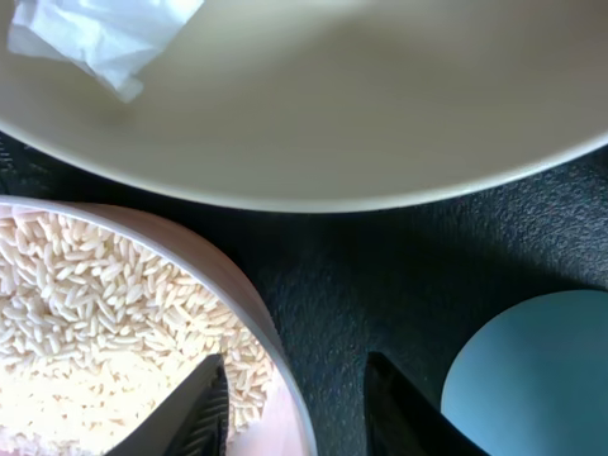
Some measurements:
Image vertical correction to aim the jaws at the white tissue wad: up
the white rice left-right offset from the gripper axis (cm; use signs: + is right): -6.2
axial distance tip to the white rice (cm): 1.5
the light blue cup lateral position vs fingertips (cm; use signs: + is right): +6.7
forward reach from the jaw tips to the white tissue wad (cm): 0.9
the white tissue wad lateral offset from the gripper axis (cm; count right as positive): -3.3
